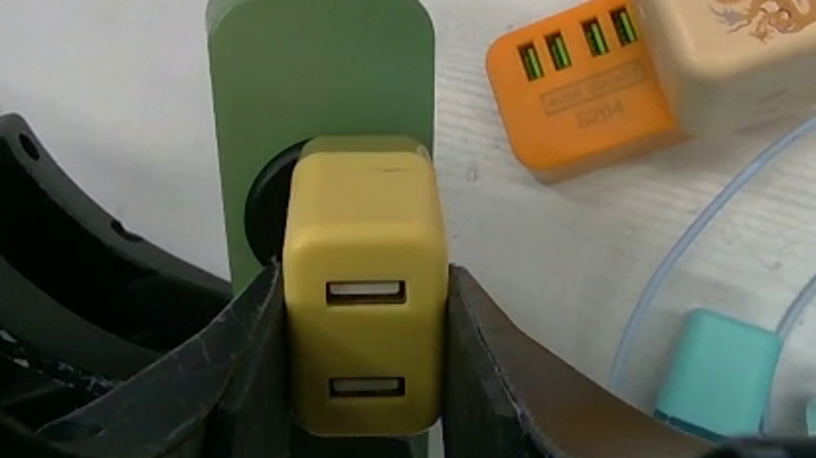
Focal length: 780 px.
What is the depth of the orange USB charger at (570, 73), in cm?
25.5
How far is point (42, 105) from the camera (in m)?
0.371
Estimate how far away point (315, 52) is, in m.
0.157
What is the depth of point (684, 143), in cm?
26.6
